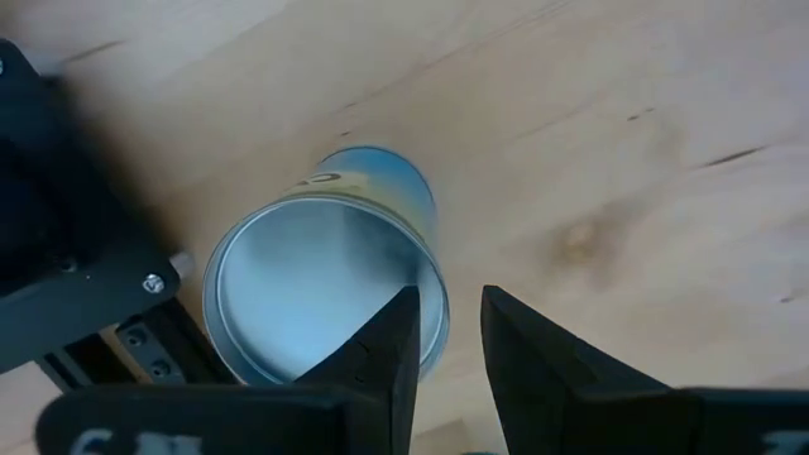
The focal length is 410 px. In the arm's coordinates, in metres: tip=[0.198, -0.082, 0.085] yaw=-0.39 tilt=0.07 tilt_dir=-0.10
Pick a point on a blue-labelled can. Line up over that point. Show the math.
Blue-labelled can: at (319, 258)
Going straight down, the gripper lands at: (440, 285)
Gap right in the image: about -0.035 m
Gap up in the image: about 0.007 m
Image right, in the arm's axes = (cos(yaw), sin(yaw)) = (cos(-0.39), sin(-0.39)) = (0.925, -0.380)
Image up, in the arm's axes = (-sin(yaw), cos(yaw)) = (0.380, 0.925)
Move = gap right * image right + gap up * image up = -0.035 * (0.925, -0.380) + 0.007 * (0.380, 0.925) = (-0.030, 0.020) m
New position = tip + move = (0.198, -0.082) + (-0.030, 0.020) = (0.168, -0.062) m
Distance to move = sqrt((-0.030)^2 + 0.020^2) = 0.036 m
Already lined up (within 0.02 m)? 0.036 >= 0.02, so no
